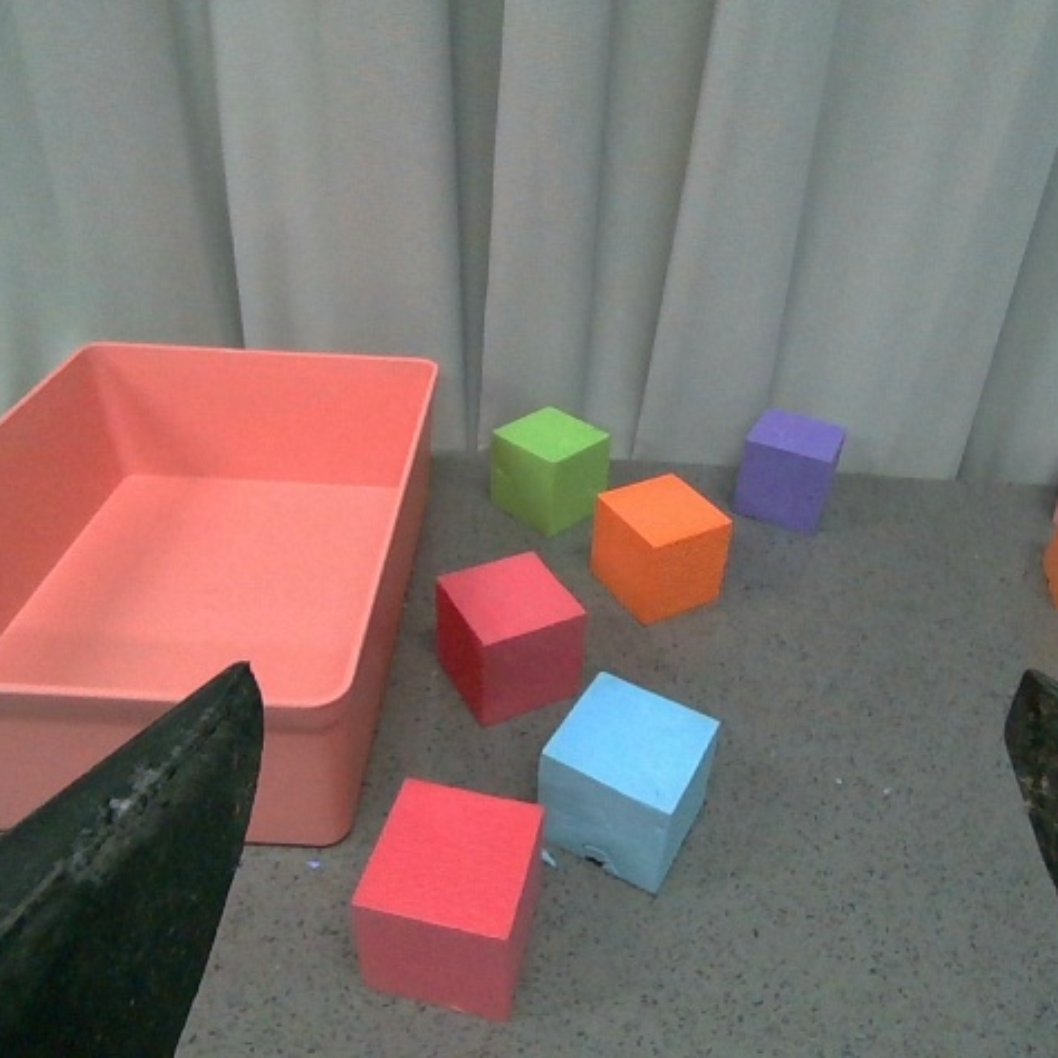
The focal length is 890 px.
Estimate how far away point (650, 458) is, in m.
0.731
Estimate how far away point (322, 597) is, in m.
0.558
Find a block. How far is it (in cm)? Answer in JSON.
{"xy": [445, 900], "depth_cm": 32.0}
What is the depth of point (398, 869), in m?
0.331
